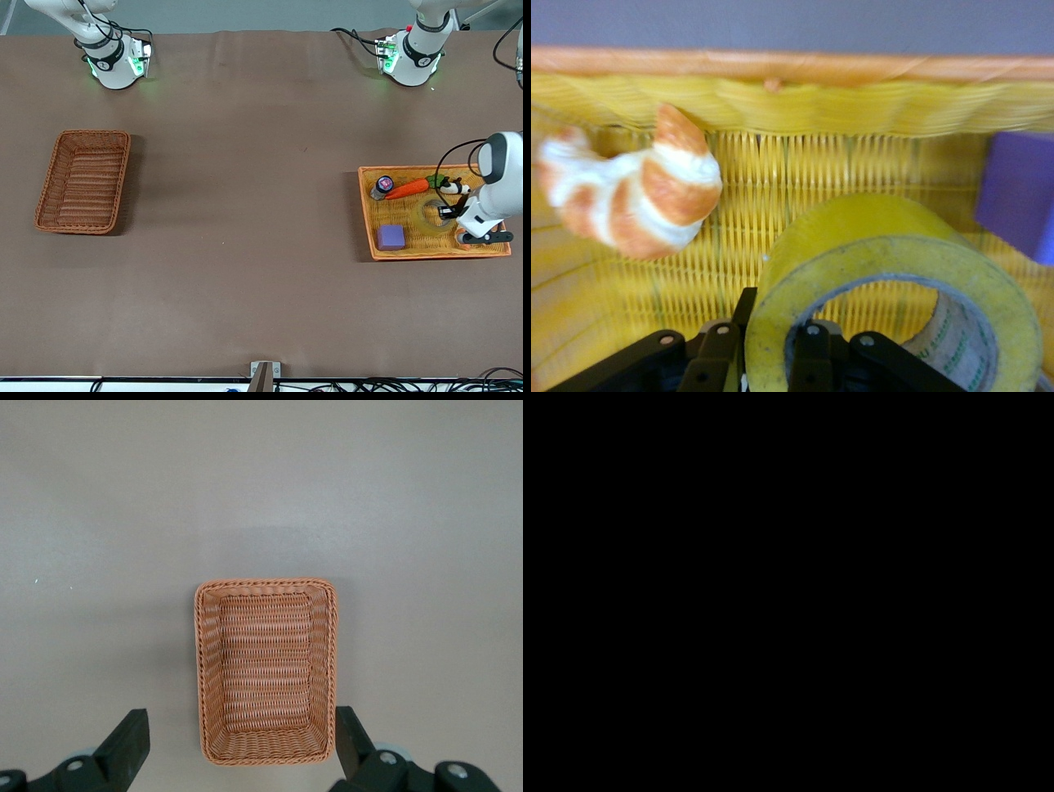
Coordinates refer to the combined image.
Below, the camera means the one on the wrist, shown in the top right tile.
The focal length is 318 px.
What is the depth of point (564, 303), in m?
0.207
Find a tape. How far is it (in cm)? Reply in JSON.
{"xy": [890, 275], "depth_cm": 10.8}
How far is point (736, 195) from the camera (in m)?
0.216
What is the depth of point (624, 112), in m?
0.178
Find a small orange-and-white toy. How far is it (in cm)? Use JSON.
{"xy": [638, 197], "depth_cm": 16.6}
